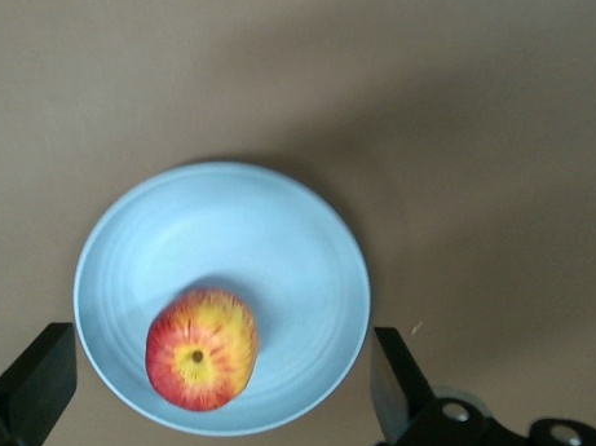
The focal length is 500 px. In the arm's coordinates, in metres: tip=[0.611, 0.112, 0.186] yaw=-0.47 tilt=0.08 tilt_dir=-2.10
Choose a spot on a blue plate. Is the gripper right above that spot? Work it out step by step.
Blue plate: pixel (242, 229)
Where the gripper would land: (242, 214)
Gap right in the picture ≈ 0.000 m
Gap up in the picture ≈ -0.011 m
Picture right, in the arm's axes = (cos(yaw), sin(yaw)) = (cos(-0.47), sin(-0.47)) = (0.892, -0.453)
Picture up, in the arm's axes = (-sin(yaw), cos(yaw)) = (0.453, 0.892)
Move = gap right × picture right + gap up × picture up = 0.000 × (0.892, -0.453) + (-0.011) × (0.453, 0.892) = (-0.005, -0.010) m
Goal = tip + move = (0.611, 0.112) + (-0.005, -0.010) = (0.606, 0.102) m
Distance to move = √((-0.005)² + (-0.010)²) = 0.011 m
Lined up (within 0.02 m)? 0.011 < 0.02, so yes
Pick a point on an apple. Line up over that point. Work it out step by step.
Apple: pixel (202, 341)
Where the gripper would land: (242, 214)
Gap right in the picture ≈ -0.024 m
Gap up in the picture ≈ -0.067 m
Picture right, in the arm's axes = (cos(yaw), sin(yaw)) = (cos(-0.47), sin(-0.47)) = (0.892, -0.453)
Picture up, in the arm's axes = (-sin(yaw), cos(yaw)) = (0.453, 0.892)
Move = gap right × picture right + gap up × picture up = -0.024 × (0.892, -0.453) + (-0.067) × (0.453, 0.892) = (-0.052, -0.049) m
Goal = tip + move = (0.611, 0.112) + (-0.052, -0.049) = (0.559, 0.063) m
Distance to move = √((-0.052)² + (-0.049)²) = 0.071 m
Lined up already (within 0.02 m)? 0.071 ≥ 0.02, so no
